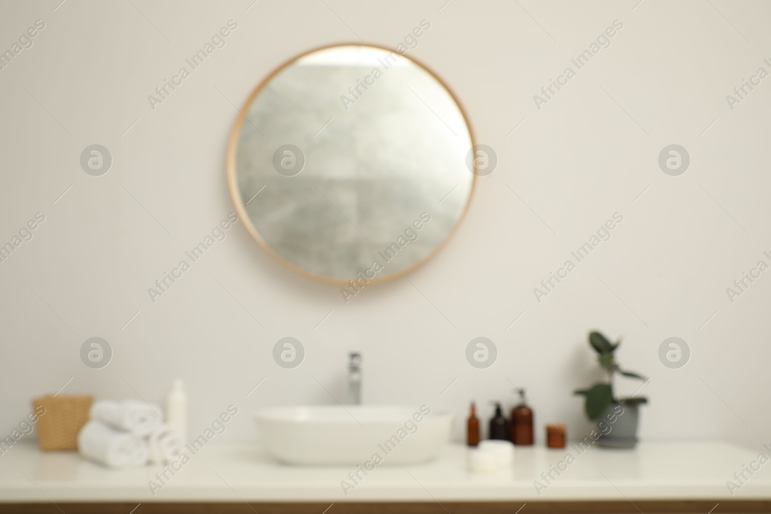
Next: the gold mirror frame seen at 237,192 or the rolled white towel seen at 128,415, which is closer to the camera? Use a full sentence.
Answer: The gold mirror frame seen at 237,192 and the rolled white towel seen at 128,415 differ in depth, and the closer of them is the rolled white towel.
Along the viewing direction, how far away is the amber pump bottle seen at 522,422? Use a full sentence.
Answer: The distance between the lens and the amber pump bottle seen at 522,422 is 196.5 cm.
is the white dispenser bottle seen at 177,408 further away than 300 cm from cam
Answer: nope
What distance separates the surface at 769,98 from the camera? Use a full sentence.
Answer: Along the camera's viewing axis, the surface at 769,98 is 216.5 cm out.
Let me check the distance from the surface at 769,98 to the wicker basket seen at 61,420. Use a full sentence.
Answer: The direct distance between the surface at 769,98 and the wicker basket seen at 61,420 works out to 195.8 cm.
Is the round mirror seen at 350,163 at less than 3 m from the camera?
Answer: yep
